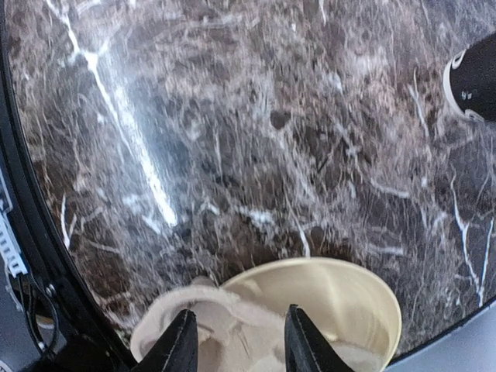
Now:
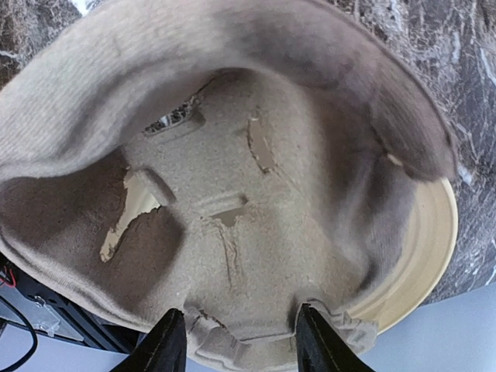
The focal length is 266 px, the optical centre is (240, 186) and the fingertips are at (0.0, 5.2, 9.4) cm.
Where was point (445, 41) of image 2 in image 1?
[343, 190]
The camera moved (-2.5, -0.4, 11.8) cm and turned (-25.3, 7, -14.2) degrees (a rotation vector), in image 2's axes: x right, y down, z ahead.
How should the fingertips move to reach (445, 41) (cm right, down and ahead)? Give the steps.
Same point in image 1: (343, 190)
Lens distortion: too large to triangulate
Depth by eye ≈ 8.2 cm
Right of the camera ≈ 9.1 cm
Down from the camera ≈ -6.5 cm
Offset = (right, down, depth) - fingertips = (9.1, -6.5, 8.2) - (0.0, 5.2, 9.4) = (9.1, -11.7, -1.2) cm
Between the fingers? no
